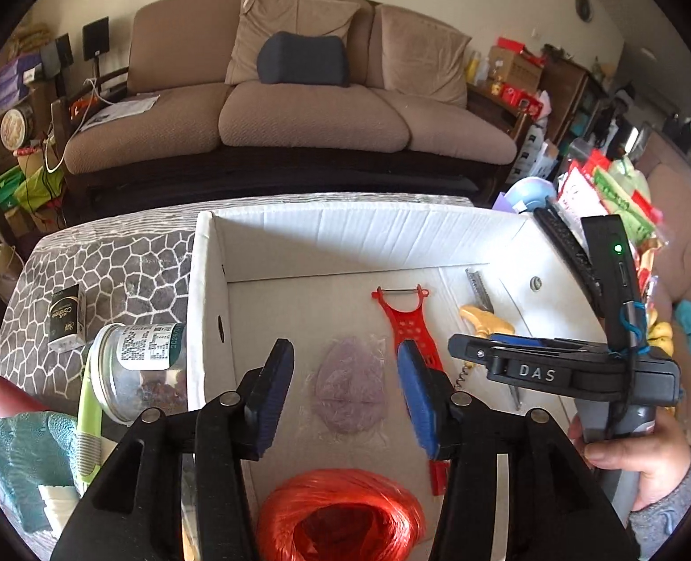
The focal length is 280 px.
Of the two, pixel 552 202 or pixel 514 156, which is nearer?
pixel 552 202

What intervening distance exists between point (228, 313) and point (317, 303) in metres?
0.09

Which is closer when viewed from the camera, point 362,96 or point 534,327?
point 534,327

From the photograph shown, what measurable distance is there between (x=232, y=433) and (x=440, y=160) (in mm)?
1081

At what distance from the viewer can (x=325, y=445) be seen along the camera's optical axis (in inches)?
7.89

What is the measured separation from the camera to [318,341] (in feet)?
0.84

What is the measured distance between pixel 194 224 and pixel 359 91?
3.058ft

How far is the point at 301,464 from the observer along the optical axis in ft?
0.61

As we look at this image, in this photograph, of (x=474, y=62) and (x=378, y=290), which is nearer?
(x=378, y=290)

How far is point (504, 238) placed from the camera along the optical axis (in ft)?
1.08

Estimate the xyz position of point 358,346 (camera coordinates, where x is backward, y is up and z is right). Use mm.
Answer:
(-263, -64, 13)

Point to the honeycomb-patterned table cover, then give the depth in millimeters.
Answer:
(115, 266), 266 millimeters

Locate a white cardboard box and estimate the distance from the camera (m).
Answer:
(204,279), 0.159 m

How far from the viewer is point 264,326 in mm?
253

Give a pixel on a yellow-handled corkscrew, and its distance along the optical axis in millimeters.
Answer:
(483, 321), 291 millimeters

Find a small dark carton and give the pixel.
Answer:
(68, 319)

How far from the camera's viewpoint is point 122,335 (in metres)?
0.15

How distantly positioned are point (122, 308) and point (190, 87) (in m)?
1.07

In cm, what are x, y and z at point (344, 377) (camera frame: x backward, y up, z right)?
(-24.0, -8.9, -0.1)

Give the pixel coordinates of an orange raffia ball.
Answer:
(343,515)

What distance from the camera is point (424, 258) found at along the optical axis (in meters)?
0.32

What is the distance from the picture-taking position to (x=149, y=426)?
61 mm

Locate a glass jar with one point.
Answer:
[133,373]
